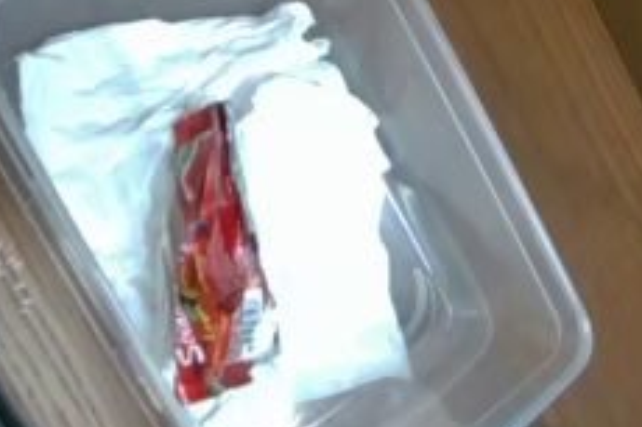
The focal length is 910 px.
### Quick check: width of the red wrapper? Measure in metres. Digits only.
0.037

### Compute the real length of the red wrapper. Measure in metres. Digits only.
0.130

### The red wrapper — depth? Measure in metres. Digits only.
0.410

